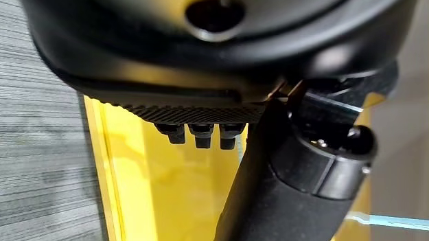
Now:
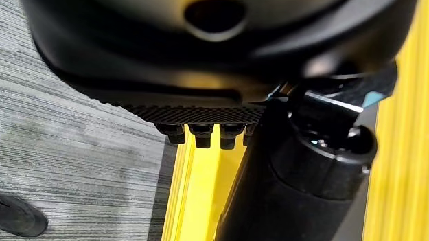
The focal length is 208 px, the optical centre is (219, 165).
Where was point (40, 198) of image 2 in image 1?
out of view
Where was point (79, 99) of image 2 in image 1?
out of view
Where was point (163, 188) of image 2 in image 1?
hidden
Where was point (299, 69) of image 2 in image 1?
on the gripper
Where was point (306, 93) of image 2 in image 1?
on the gripper
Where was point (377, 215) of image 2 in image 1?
hidden
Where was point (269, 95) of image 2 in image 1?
on the gripper
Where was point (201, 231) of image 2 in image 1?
[147, 214]
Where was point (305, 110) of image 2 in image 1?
on the gripper
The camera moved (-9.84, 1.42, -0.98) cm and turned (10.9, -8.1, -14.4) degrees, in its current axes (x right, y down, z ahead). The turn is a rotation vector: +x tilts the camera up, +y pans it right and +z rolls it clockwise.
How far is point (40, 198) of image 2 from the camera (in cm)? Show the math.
Same point in image 1: out of view, so can't triangulate
Estimated depth ≈ 48.5 cm
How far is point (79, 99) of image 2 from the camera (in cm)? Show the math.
Same point in image 1: out of view, so can't triangulate
Estimated depth ≈ 52.2 cm
